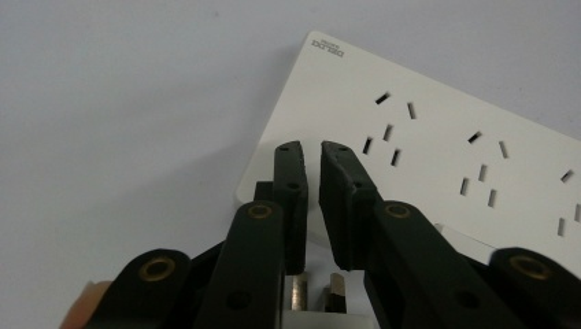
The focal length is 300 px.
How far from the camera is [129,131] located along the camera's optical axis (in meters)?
0.140

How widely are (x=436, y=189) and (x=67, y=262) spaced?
156mm

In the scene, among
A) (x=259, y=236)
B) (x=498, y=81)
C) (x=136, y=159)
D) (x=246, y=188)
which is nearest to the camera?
(x=259, y=236)

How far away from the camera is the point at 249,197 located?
11.4cm

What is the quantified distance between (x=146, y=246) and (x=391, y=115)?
12.0 centimetres

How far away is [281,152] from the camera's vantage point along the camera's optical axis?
0.311 feet

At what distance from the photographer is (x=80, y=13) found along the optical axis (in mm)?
152

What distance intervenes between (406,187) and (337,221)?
0.052 meters

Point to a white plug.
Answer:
(323, 312)

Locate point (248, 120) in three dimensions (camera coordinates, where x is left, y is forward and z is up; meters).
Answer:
(0.021, 0.147, 0.022)

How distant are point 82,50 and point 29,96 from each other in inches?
1.29

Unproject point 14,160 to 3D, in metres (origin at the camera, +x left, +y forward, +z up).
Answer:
(0.122, 0.131, 0.002)

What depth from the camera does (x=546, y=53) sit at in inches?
6.90

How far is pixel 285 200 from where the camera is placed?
7.7 centimetres

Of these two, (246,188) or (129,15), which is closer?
(246,188)

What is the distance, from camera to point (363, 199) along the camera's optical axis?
2.99 inches

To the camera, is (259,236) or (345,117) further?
(345,117)

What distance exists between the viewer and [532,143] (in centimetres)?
13.1
